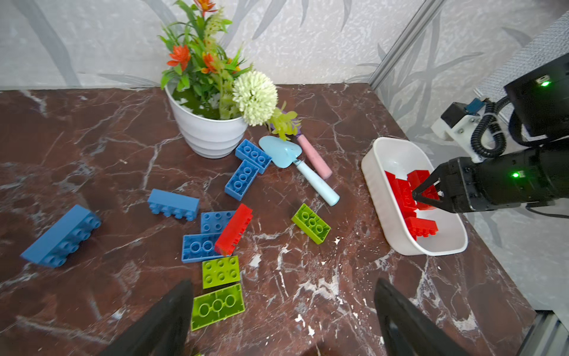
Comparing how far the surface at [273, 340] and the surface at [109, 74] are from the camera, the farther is the surface at [109, 74].
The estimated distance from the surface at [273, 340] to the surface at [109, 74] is 20 inches.
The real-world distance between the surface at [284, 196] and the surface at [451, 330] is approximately 15 inches.
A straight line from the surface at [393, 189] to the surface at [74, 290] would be 21 inches long.
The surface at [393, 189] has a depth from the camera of 17 inches.
